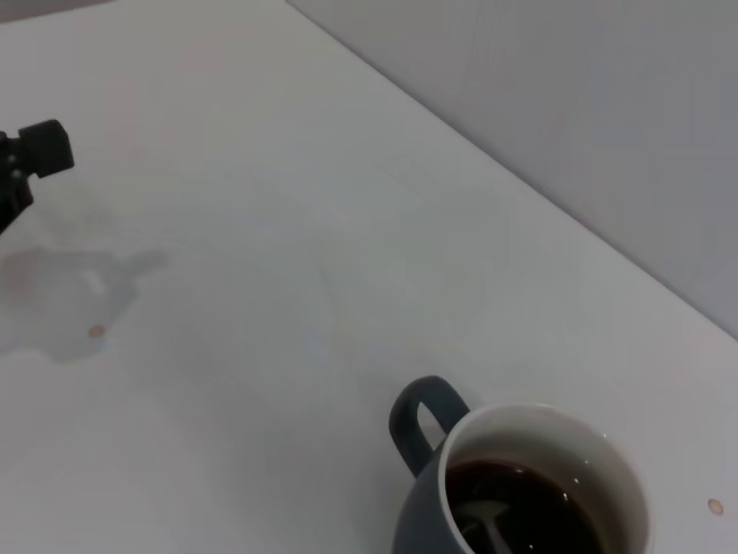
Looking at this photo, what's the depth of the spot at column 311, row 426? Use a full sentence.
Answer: The camera sees the spot at column 311, row 426 at a depth of 352mm.
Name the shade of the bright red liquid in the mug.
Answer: It's very dark, not bright red
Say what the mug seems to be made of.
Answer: Glazed ceramic
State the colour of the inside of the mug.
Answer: The inside of the mug is white.
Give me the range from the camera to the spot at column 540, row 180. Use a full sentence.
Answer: The depth of the spot at column 540, row 180 is 510mm.
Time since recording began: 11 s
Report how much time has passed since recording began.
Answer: 11 seconds have passed since recording began.
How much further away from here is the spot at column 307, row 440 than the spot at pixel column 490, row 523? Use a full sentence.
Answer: Compared with the spot at pixel column 490, row 523, the spot at column 307, row 440 is farther from the lens by 48mm.
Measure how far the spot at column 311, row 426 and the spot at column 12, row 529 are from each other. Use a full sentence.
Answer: The distance from the spot at column 311, row 426 to the spot at column 12, row 529 is 137mm.
